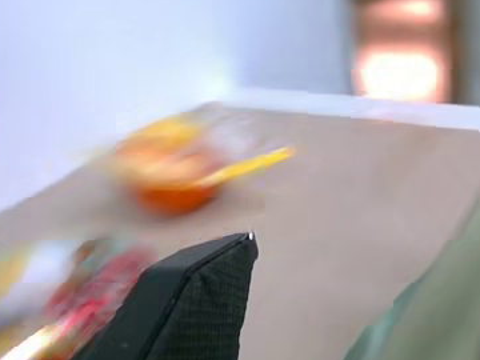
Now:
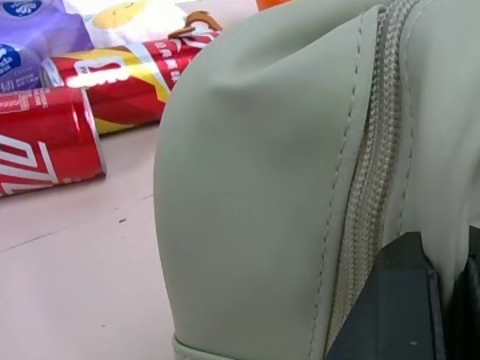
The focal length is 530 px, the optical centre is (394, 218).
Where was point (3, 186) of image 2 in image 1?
out of view
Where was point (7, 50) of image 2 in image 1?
out of view
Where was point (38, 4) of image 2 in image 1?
out of view
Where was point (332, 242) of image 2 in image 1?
out of view
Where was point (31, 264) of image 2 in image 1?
out of view
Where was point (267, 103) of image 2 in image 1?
out of view
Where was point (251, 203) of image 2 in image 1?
out of view
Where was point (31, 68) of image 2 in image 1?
out of view
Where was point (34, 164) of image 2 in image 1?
out of view
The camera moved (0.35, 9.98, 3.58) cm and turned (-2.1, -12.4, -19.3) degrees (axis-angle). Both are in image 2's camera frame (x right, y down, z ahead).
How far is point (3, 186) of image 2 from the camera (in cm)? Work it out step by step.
In image 1: out of view, so can't triangulate
Estimated depth ≈ 28.6 cm
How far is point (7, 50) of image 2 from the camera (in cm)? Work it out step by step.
In image 1: out of view, so can't triangulate
Estimated depth ≈ 33.7 cm
